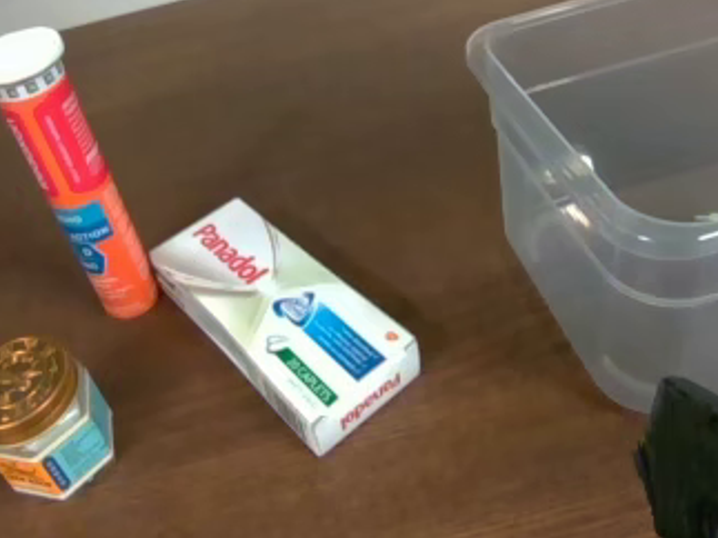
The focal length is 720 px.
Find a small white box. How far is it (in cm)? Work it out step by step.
Position in the image: (323, 352)
Endpoints: (234, 359), (329, 272)
Span in pixels = √((329 - 234)² + (359 - 272)²) = 129 px
True span ≈ 5.1 cm
Distance from the camera = focal length · true span / span in pixels = 720 · 5.1 / 129 = 28.5 cm
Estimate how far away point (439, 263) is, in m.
0.324
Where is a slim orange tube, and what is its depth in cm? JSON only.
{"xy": [16, 65], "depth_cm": 25.5}
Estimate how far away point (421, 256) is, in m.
0.330
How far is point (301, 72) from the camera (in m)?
0.475
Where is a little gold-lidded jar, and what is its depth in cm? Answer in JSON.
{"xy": [36, 407], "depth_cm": 24.3}
